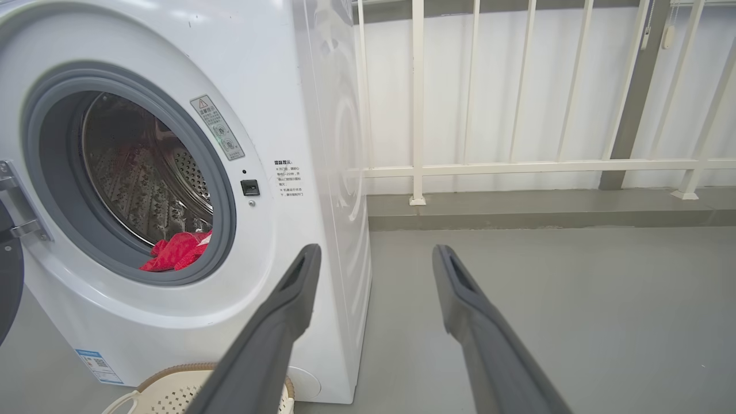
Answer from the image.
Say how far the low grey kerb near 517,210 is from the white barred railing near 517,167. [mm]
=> Somewhere around 196 mm.
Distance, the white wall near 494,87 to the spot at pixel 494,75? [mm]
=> That's roughly 46 mm.
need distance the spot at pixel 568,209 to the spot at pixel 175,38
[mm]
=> Around 1368 mm, point to point.
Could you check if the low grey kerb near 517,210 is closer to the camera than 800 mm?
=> no
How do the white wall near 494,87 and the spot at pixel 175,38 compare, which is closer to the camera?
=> The spot at pixel 175,38, I think.
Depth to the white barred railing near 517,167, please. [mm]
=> Close to 1227 mm.
